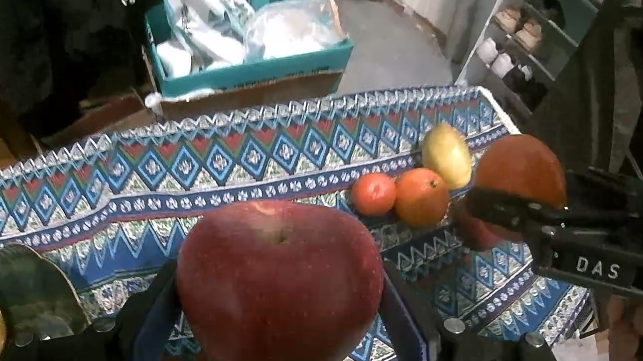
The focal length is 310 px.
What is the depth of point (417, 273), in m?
0.281
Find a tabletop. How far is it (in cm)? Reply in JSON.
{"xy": [31, 195], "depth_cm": 26.1}
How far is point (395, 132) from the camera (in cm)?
37.6
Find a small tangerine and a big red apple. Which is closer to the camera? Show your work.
Small tangerine: pixel (373, 194), depth ~ 28.3 cm
Big red apple: pixel (280, 290), depth ~ 7.9 cm
Compare the depths: 7.9 < 28.3
Answer: big red apple
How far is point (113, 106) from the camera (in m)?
0.651
